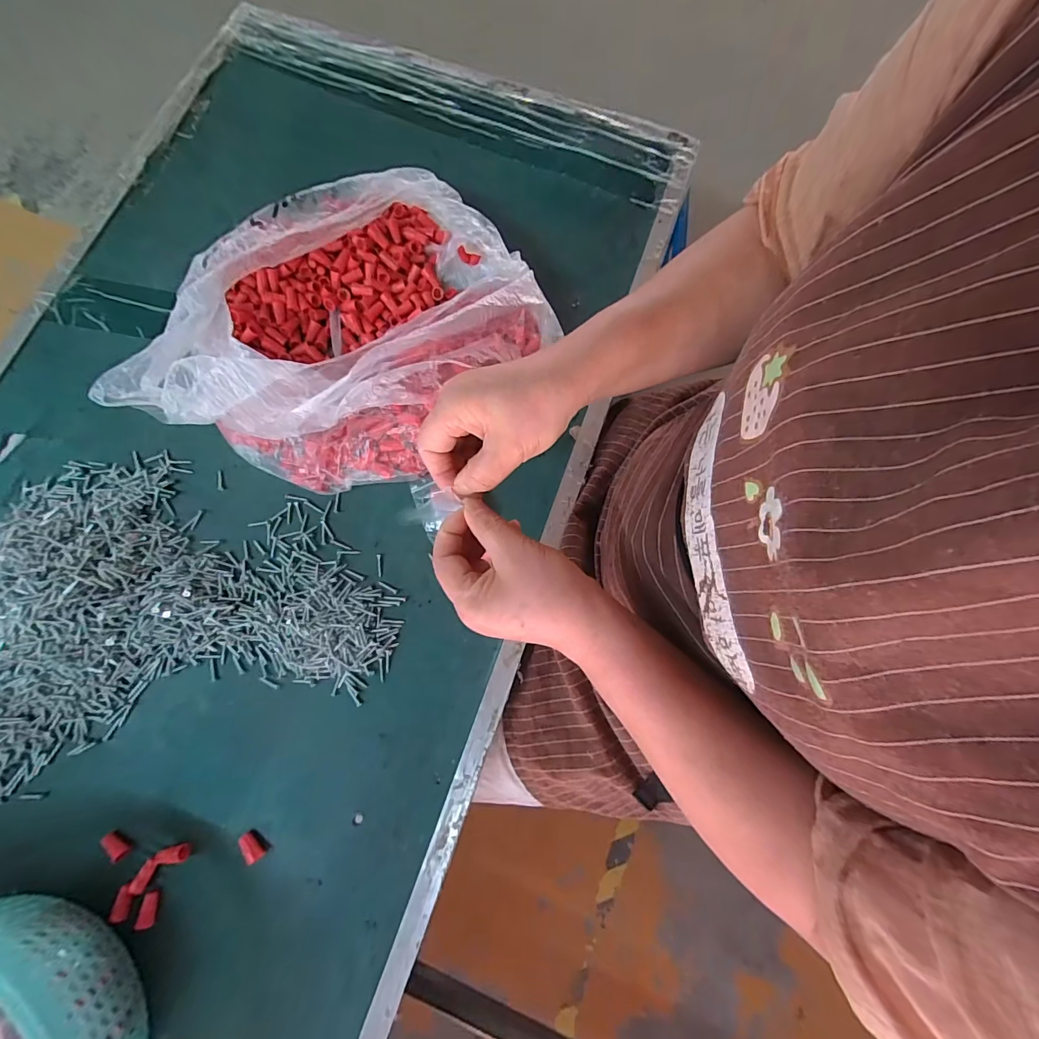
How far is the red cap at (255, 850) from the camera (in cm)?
36.0
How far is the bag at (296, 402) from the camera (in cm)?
42.1
